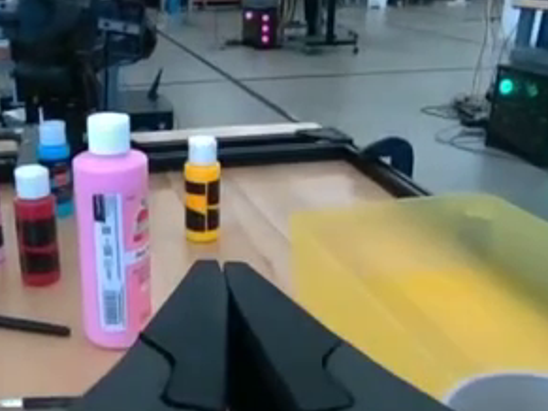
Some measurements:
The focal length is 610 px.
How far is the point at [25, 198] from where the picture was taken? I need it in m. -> 0.466 m, roughly.
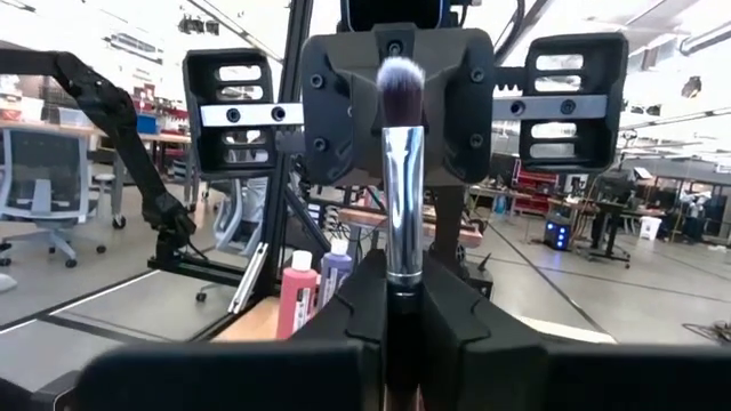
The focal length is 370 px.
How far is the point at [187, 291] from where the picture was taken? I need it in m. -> 2.672 m, roughly.
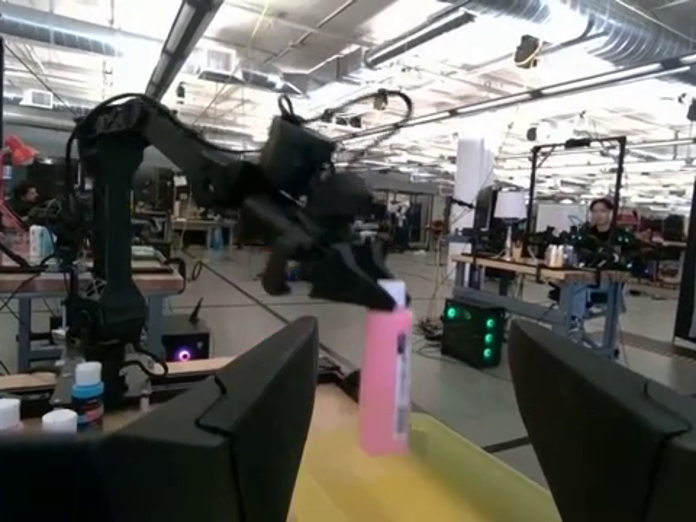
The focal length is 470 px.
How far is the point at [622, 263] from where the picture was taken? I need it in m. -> 3.426 m, roughly.
